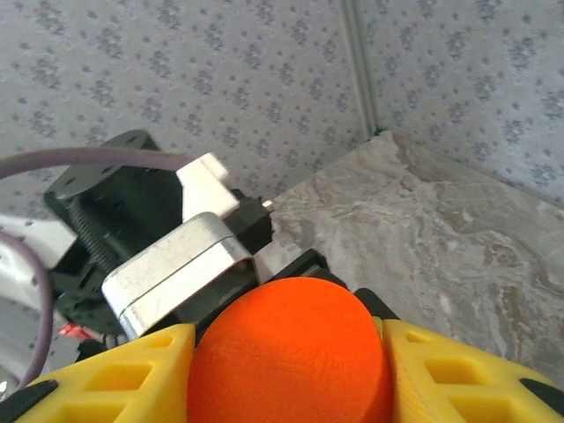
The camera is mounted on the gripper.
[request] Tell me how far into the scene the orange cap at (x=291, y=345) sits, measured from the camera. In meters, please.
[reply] 0.080 meters
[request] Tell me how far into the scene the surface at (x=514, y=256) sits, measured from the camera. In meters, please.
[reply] 0.515 meters
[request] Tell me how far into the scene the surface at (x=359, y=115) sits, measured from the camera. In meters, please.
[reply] 0.895 meters
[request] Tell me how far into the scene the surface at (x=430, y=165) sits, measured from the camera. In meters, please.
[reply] 0.723 meters
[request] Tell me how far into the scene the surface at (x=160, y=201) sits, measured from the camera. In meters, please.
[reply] 0.183 meters
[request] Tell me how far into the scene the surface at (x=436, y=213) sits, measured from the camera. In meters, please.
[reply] 0.625 meters
